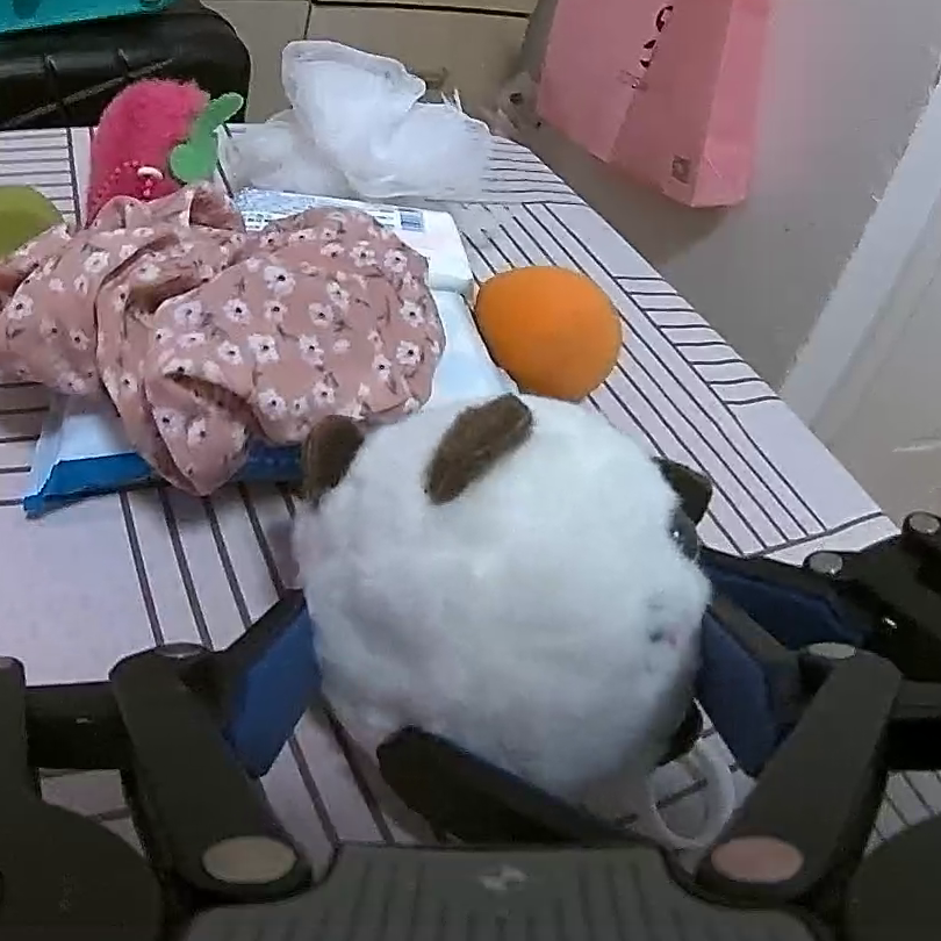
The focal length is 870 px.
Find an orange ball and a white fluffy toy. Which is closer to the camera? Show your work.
Orange ball: at (548, 327), depth ≈ 24.7 cm
White fluffy toy: at (503, 589), depth ≈ 12.9 cm
Comparison: 12.9 < 24.7
Closer: white fluffy toy
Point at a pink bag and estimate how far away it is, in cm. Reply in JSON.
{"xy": [652, 70], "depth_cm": 89.2}
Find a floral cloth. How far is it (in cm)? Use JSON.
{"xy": [213, 337], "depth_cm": 15.7}
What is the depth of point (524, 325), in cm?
24.9
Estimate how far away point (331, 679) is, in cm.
14.1
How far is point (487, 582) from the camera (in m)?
0.130
